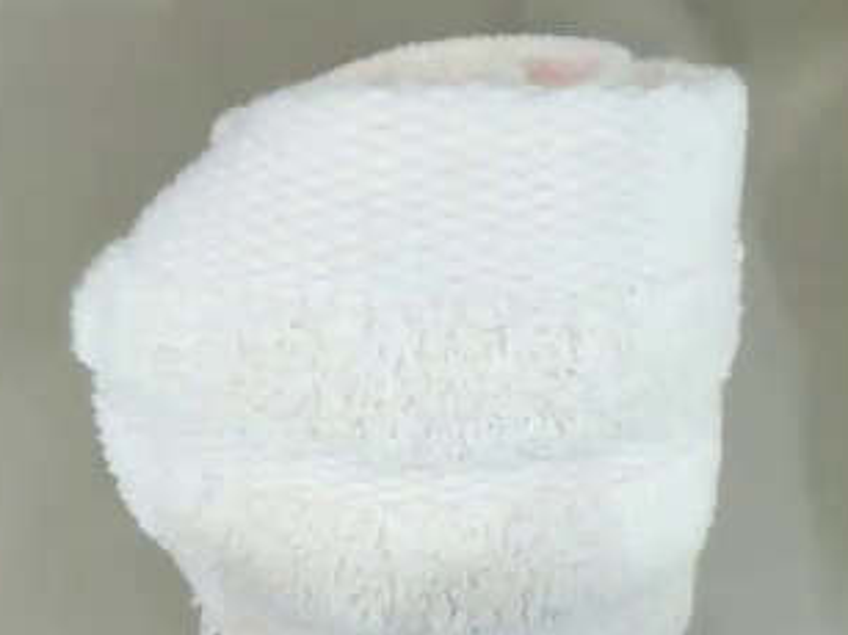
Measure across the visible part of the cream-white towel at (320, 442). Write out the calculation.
Physical size ≈ 6.3 cm
Edge pixels: (96, 411), (715, 497)
Apparent size = √((715 − 96)² + (497 − 411)²) = 625 px
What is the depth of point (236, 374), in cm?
8.6
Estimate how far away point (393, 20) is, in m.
0.185
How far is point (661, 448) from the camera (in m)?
0.091
